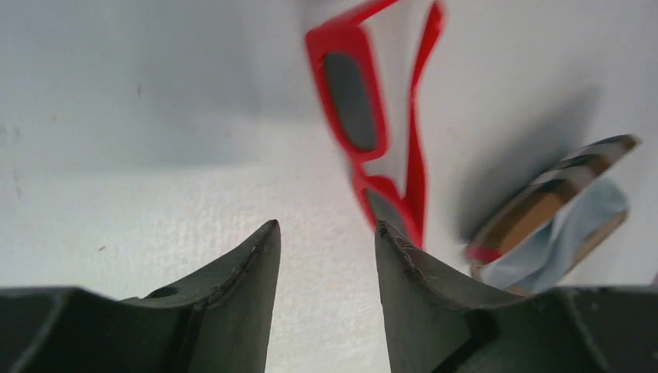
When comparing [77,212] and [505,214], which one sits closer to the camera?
[77,212]

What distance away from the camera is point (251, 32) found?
0.147 metres

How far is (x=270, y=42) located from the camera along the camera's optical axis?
0.153 metres

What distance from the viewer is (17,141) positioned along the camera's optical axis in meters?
0.127

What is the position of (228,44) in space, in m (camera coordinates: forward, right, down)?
(0.145, -0.045, -0.063)

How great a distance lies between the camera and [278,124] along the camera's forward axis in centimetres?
17.0

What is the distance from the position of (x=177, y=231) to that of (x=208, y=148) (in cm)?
4.7

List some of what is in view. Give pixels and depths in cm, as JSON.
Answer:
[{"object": "sunglasses", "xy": [352, 108], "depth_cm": 15.6}]

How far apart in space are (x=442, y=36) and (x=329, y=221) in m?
0.128

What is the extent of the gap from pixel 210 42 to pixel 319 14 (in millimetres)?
52

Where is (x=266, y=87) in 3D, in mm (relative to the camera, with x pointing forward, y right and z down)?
(160, -31, -48)

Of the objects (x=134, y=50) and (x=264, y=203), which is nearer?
(x=134, y=50)

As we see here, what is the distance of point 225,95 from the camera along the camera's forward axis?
0.502ft

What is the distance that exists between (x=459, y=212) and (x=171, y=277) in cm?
20.8

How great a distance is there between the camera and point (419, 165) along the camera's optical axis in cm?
20.6

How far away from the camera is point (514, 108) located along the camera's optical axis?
24.4 centimetres

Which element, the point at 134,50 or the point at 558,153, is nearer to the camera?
the point at 134,50

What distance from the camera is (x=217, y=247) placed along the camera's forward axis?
0.182 m
